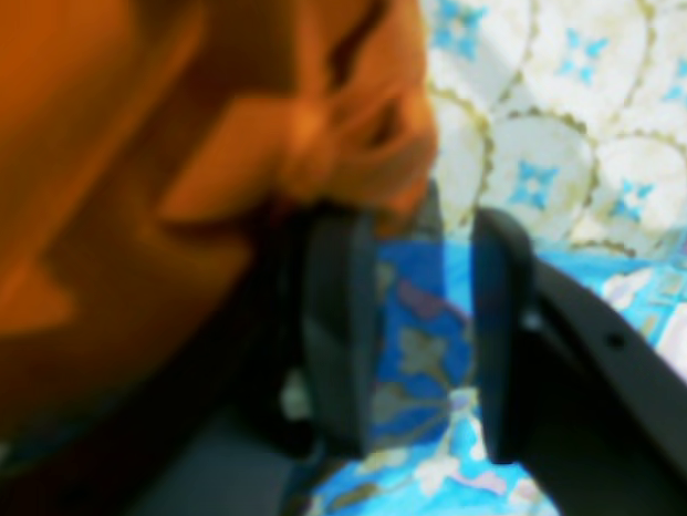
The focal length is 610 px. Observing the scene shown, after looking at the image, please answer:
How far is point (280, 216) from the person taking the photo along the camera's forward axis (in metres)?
0.11

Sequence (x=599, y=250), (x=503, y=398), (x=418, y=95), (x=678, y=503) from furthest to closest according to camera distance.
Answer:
(x=599, y=250)
(x=418, y=95)
(x=503, y=398)
(x=678, y=503)

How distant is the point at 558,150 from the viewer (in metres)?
0.13

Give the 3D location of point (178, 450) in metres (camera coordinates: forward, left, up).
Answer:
(0.067, 0.018, -0.021)

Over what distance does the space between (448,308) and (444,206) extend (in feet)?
0.09

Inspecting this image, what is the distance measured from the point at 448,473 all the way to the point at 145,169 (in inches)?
4.49

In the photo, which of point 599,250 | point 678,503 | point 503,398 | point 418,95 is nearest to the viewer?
point 678,503

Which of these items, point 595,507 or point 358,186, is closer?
point 595,507

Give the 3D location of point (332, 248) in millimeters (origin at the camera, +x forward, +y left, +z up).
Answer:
(92, 1, 1)

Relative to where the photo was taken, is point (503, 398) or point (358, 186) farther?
point (358, 186)

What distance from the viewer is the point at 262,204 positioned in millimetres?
110

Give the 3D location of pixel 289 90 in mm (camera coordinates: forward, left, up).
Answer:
(102, 8, 27)

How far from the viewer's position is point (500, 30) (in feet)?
0.38

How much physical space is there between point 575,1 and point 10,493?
120 millimetres

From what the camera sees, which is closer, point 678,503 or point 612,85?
point 678,503

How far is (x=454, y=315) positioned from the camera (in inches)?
5.63

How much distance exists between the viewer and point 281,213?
110mm

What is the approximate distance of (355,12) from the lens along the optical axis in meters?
0.10

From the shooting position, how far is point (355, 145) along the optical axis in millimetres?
108

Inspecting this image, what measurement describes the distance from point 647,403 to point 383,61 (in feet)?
0.22

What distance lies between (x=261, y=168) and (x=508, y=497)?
12.8 centimetres

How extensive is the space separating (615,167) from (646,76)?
20 mm

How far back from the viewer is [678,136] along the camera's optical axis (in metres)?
0.13
